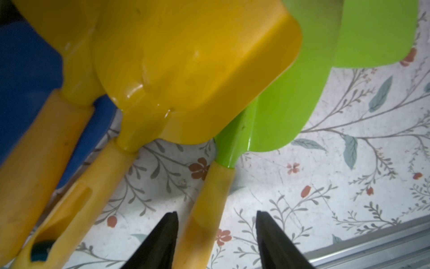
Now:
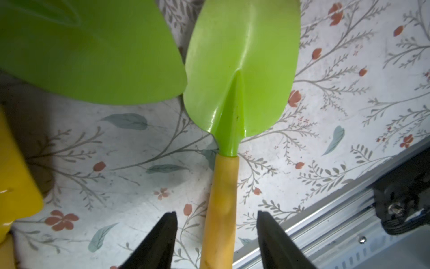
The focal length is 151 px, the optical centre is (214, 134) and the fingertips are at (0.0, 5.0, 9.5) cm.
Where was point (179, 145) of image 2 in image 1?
[329, 124]
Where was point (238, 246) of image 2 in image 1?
[327, 243]
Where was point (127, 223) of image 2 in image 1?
[251, 189]
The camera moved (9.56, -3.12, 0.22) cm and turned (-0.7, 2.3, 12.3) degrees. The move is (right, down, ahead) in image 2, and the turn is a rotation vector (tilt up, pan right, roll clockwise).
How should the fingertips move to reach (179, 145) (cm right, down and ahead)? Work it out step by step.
Same point in image 1: (329, 124)
Lens distortion: small
Corrected for the turn = (329, 124) rotated by (0.7, -2.3, -12.3) degrees = (315, 99)
Disparity in x = 315 - 179 = 136 px
Pixels from centre = 315 - 214 = 101 px
Depth = (focal length × move right - pixels from centre × move ahead) / disparity = (151 × 9.56 - 101 × 0.22) / 136 = (1443.56 - 22.22) / 136 = 1421.34 / 136 = 10.5 cm
Right of the camera = (x - centre x) × depth / focal length = (179 - 214) × 10.5 / 151 = -2.4 cm
Down from the camera = (y - centre y) × depth / focal length = (145 - 134) × 10.5 / 151 = 0.8 cm
Offset = (right, down, depth) - fingertips = (-2.4, 0.8, 10.5) - (0.0, 5.0, 9.5) = (-2.4, -4.2, 1.0) cm
Would the fingertips close on that exact spot? no
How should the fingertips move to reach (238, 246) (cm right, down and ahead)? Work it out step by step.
Same point in image 1: (327, 243)
Lens distortion: small
Corrected for the turn = (327, 243) rotated by (0.7, -2.3, -12.3) degrees = (336, 212)
Disparity in x = 336 - 238 = 98 px
Pixels from centre = 336 - 214 = 122 px
Depth = (focal length × move right - pixels from centre × move ahead) / disparity = (151 × 9.56 - 122 × 0.22) / 98 = (1443.56 - 26.84) / 98 = 1416.72 / 98 = 14.5 cm
Right of the camera ≈ 2.3 cm
Down from the camera ≈ 10.2 cm
Offset = (right, down, depth) - fingertips = (2.3, 10.2, 14.5) - (0.0, 5.0, 9.5) = (2.3, 5.2, 5.0) cm
Would the fingertips close on that exact spot? no
